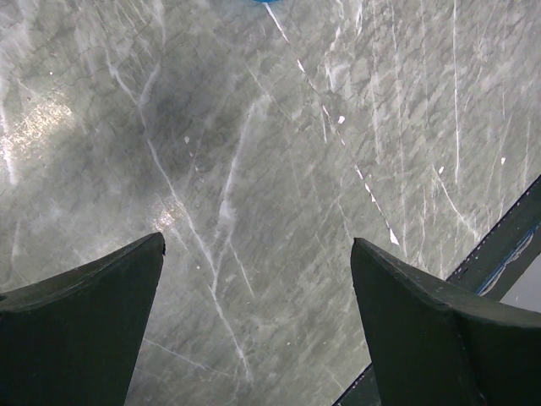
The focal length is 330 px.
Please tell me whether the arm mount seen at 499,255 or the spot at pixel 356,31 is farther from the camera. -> The arm mount seen at 499,255 is further away.
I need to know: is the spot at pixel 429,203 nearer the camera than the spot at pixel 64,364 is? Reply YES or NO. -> NO
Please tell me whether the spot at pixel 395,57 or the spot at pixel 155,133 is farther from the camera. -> The spot at pixel 395,57.
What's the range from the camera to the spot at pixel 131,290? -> That's 11.5 centimetres.
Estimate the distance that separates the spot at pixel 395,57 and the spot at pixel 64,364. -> It comes to 30.5 centimetres.
